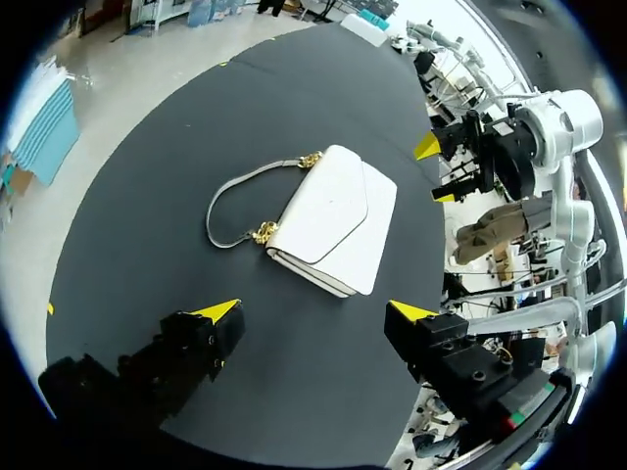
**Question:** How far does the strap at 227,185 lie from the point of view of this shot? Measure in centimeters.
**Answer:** 27.2 cm

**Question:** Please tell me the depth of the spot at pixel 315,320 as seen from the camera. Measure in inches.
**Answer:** 10.8 in

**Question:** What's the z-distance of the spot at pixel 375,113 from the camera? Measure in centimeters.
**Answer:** 51.2 cm

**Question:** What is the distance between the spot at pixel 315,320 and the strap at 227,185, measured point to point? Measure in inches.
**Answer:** 9.0 in

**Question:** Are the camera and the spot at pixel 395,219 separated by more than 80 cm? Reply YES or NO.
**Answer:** NO

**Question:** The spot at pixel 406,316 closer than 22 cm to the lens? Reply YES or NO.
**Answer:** YES

